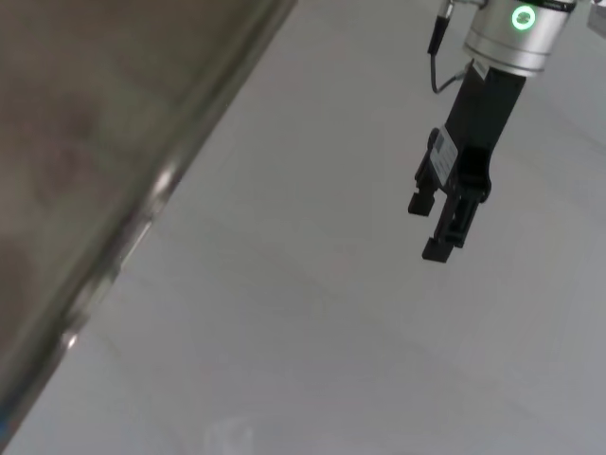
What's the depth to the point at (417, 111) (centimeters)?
63.8 cm or so.
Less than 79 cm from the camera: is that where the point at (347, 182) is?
Yes.
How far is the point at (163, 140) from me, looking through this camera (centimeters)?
Its depth is about 65.5 cm.
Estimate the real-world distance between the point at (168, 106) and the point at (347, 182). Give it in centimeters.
Approximately 24.6 cm.
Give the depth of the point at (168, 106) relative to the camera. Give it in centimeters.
The camera is 68.5 cm from the point at (168, 106).
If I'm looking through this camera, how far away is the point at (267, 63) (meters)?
The depth is 0.652 m.
